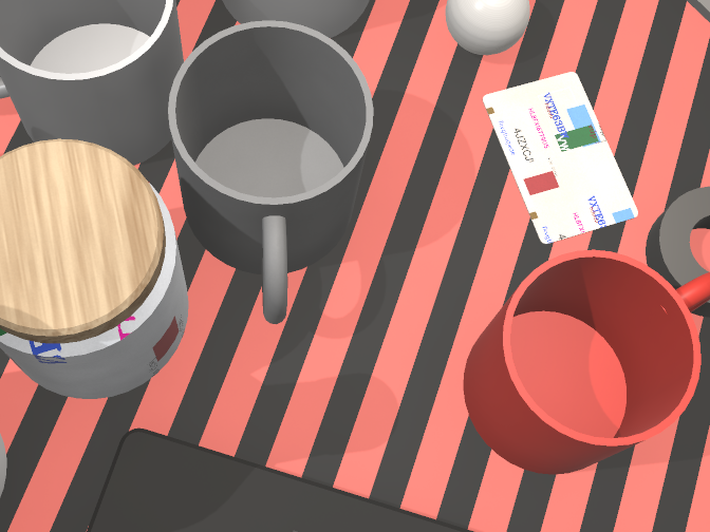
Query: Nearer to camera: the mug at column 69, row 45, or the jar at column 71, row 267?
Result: the jar
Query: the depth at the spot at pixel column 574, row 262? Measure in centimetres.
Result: about 43cm
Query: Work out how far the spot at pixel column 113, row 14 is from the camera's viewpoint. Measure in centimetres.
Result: about 52cm
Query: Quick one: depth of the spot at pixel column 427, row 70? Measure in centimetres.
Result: about 54cm
